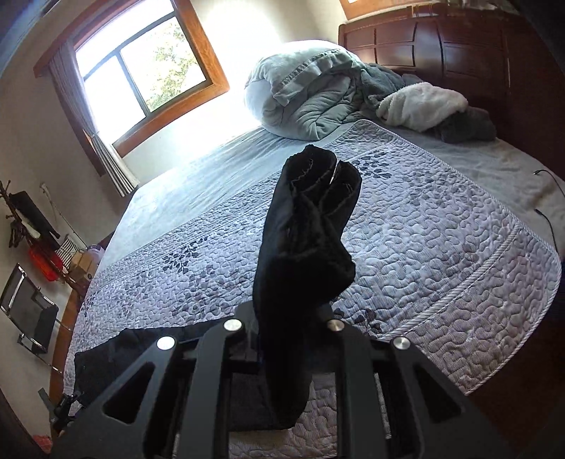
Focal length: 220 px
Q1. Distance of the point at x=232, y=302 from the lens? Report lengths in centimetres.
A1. approx. 41.9 centimetres

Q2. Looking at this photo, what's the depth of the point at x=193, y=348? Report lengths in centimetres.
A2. approx. 7.0 centimetres

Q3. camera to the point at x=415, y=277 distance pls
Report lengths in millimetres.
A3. approx. 308 millimetres

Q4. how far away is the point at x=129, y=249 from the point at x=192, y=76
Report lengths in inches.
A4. approx. 70.2 inches

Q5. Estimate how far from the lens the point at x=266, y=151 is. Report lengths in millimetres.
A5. approx. 996 millimetres

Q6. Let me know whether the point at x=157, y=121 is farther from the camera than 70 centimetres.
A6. yes

